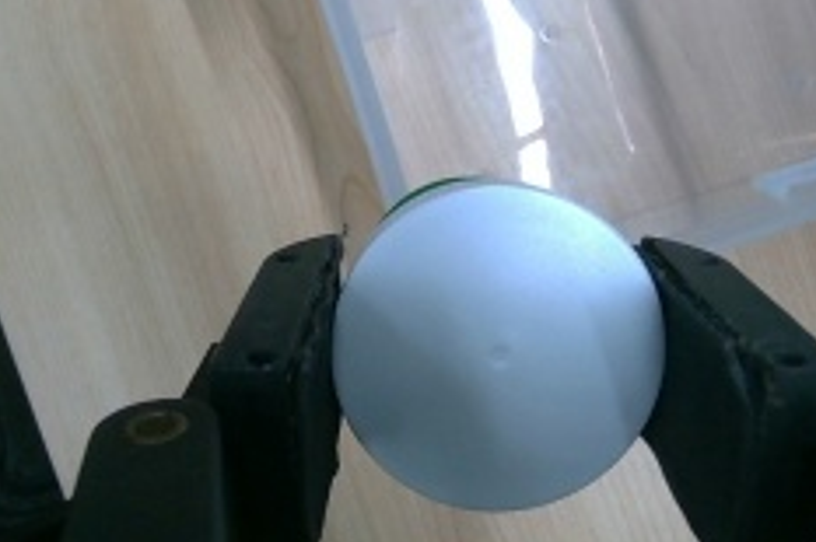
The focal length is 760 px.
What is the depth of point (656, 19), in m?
0.27
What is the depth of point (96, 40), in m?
0.27
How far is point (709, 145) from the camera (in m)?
0.27
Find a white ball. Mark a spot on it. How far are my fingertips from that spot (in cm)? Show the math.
Where the fingertips would meet: pixel (482, 306), depth ~ 11.2 cm
White ball: pixel (495, 344), depth ~ 8.9 cm
Ahead = object depth - fingertip depth = 8.9 - 11.2 = -2.3 cm
Right of the fingertips ~ 0.0 cm
Down from the fingertips ~ 0.3 cm
Distance = sqrt(ahead**2 + right**2 + down**2) = sqrt((-2.3)**2 + 0.0**2 + 0.3**2) = 2.3 cm
